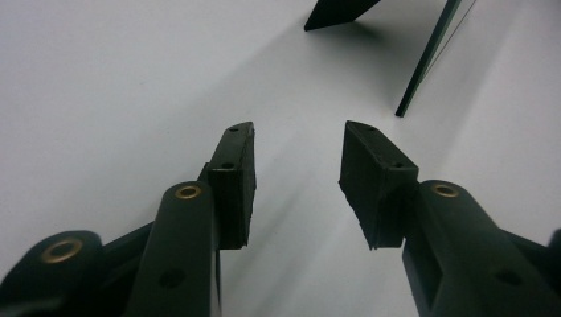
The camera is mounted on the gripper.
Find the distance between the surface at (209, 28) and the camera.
20 centimeters or so.
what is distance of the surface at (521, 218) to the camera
Somewhere near 17 centimeters.
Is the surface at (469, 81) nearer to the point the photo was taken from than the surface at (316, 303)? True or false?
False
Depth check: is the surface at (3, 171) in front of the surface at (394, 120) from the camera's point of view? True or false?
True
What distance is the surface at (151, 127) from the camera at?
15 centimeters or so.
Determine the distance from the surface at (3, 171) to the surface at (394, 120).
My estimate is 21 centimeters.
